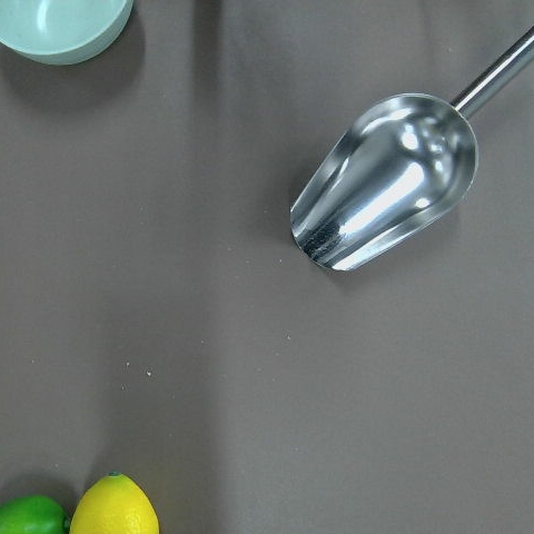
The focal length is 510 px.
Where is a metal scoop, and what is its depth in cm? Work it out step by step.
Position in the image: (403, 166)
Opposite edges: (402, 94), (467, 191)
Apparent span = √((467 - 402)² + (191 - 94)²) = 117 px
True span ≈ 8.8 cm
Distance from the camera = focal length · true span / apparent span = 510 · 8.8 / 117 = 38.4 cm
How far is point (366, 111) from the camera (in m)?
0.433
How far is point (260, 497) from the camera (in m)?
0.409
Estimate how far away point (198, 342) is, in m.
0.427
